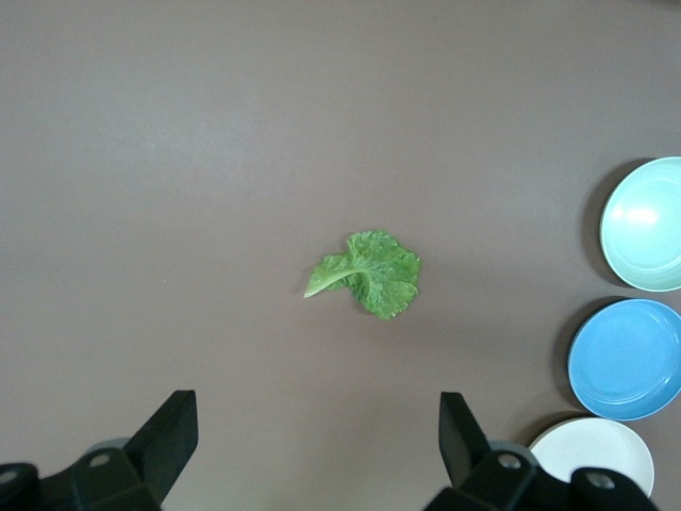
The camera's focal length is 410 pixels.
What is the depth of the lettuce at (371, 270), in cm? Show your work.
Actual size ~ 14.7 cm
Endpoints: (322, 257), (417, 284)
Apparent size = sqrt((417 - 322)**2 + (284 - 257)**2) = 99 px
Depth = focal length * actual size / apparent size = 410 * 14.7 / 99 = 60.9 cm
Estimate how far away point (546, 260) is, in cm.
62.5
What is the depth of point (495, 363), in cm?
64.7
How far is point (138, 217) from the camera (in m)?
0.583
